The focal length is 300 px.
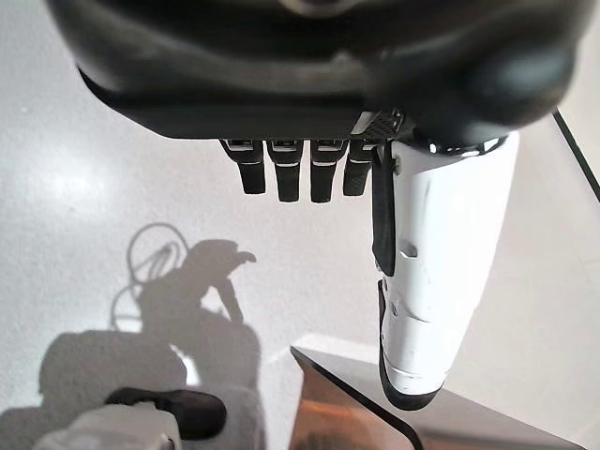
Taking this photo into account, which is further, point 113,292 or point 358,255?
point 358,255

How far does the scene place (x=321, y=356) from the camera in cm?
61.4

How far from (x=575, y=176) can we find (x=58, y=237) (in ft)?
5.177

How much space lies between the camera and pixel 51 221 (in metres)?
0.518

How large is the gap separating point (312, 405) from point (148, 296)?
362mm

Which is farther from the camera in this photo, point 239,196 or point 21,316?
point 239,196

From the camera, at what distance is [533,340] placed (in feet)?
2.731

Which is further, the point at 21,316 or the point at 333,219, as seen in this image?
the point at 333,219

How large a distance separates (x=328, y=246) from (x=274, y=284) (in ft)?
0.516

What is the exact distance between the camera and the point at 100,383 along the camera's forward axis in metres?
0.473

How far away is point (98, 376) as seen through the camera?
1.559ft

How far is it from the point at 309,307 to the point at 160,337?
282mm

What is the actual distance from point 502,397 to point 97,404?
852mm

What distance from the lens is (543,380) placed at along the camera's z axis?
2.644 ft

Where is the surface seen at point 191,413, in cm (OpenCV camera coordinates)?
(-18.4, 30.6, 48.3)

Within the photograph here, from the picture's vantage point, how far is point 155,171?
2.004ft

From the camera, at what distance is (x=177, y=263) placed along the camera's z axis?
1.868ft

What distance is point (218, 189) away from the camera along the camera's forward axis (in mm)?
647

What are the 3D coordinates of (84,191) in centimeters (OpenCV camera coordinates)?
(-40.3, -5.3, 55.1)

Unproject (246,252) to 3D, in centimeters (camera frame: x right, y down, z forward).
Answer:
(-12.7, 6.6, 62.7)

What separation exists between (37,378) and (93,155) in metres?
0.381
